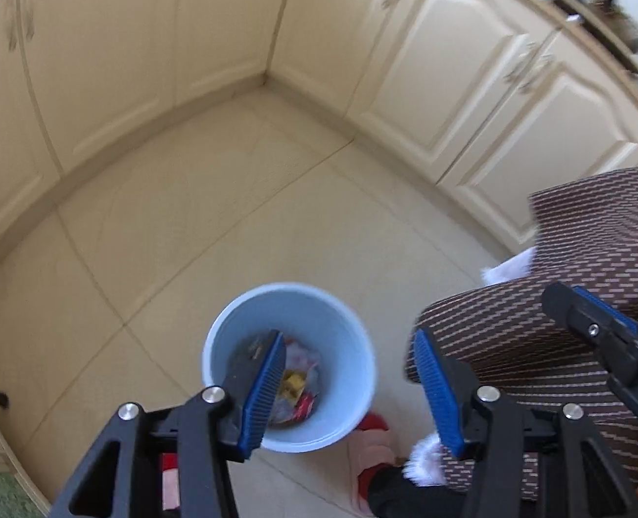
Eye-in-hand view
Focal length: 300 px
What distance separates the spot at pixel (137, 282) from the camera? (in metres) 0.636 m
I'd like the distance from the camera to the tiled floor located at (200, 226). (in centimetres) 75.0 cm
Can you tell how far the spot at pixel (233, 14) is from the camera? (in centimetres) 69.5 cm
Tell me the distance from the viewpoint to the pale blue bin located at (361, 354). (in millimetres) 443 mm
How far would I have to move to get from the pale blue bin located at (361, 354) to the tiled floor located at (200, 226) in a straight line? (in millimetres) 538 mm
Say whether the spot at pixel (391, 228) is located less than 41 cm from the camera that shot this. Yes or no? no
